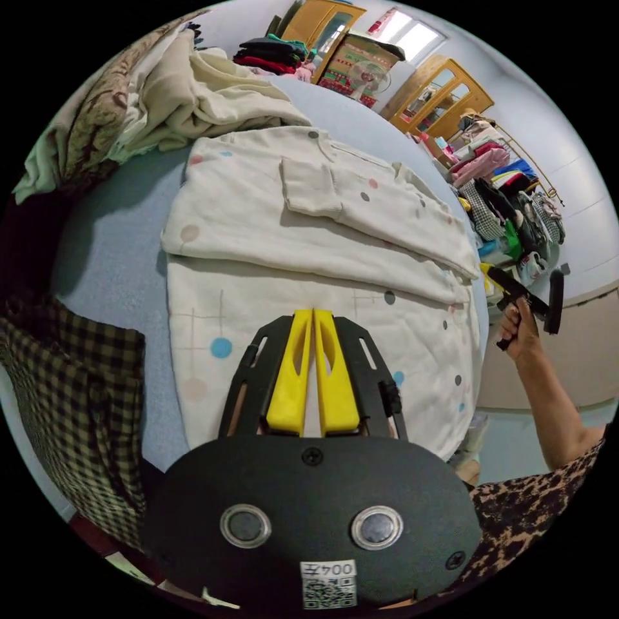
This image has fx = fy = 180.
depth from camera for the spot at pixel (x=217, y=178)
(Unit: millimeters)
Depth: 157 mm.
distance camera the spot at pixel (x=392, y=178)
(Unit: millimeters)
Approximately 314 mm.
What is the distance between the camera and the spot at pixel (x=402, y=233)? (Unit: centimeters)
Roughly 25.6 cm.
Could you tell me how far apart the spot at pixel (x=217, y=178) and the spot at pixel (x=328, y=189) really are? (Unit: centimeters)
Looks like 14.2 cm.
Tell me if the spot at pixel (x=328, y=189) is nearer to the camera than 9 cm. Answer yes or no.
No
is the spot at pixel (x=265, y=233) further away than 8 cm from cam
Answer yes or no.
Yes
